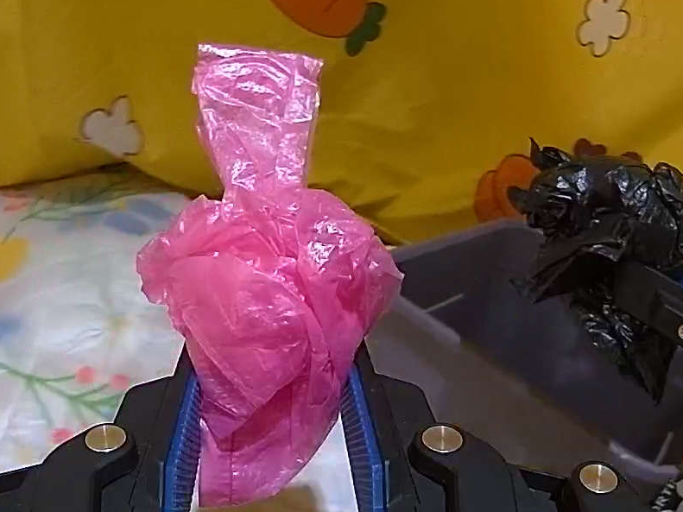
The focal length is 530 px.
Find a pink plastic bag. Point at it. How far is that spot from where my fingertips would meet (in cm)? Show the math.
Where the fingertips would meet: at (273, 350), depth: about 13.1 cm
Pink plastic bag: at (273, 281), depth: about 9.4 cm
Ahead = object depth - fingertip depth = 9.4 - 13.1 = -3.7 cm
Right of the fingertips: about 0.0 cm
Down from the fingertips: about -2.3 cm
Distance = sqrt(ahead^2 + right^2 + down^2) = sqrt((-3.7)^2 + 0.0^2 + (-2.3)^2) = 4.4 cm
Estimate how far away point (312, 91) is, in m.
0.144
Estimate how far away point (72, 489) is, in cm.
6.4
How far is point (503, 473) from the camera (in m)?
0.066
